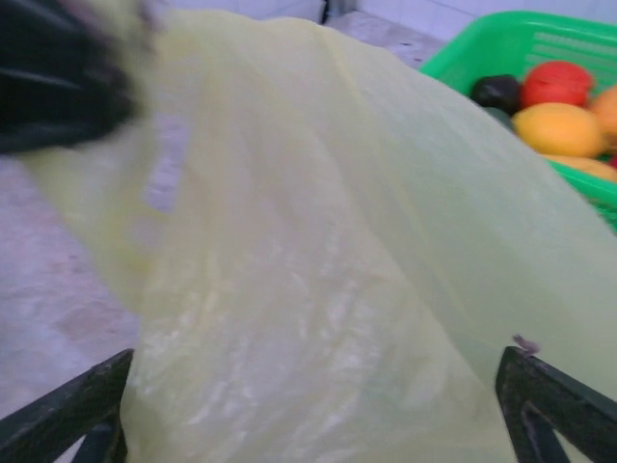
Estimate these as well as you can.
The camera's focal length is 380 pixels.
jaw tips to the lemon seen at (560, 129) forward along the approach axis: 30 centimeters
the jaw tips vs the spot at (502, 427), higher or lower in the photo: higher
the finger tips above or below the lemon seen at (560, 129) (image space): below
